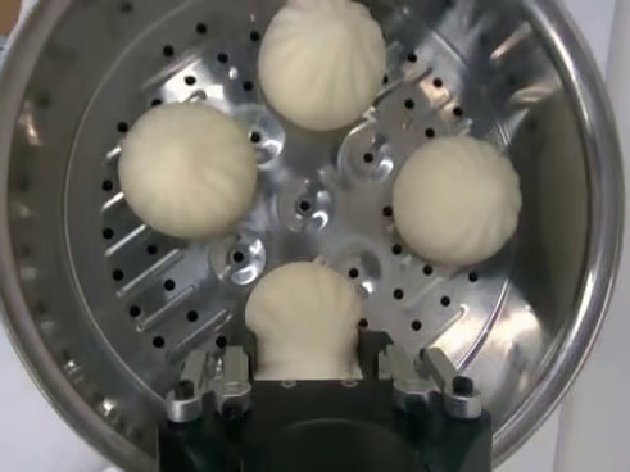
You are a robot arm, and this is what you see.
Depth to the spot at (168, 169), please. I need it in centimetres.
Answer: 20.0
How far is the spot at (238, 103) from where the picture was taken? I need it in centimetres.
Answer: 25.7
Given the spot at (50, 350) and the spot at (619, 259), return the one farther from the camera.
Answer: spot at (619, 259)
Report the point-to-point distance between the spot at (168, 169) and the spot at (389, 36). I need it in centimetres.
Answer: 16.9
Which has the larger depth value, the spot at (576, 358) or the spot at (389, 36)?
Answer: spot at (389, 36)
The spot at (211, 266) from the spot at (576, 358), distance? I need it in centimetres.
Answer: 19.6
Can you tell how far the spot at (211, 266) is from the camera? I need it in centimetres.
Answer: 25.0
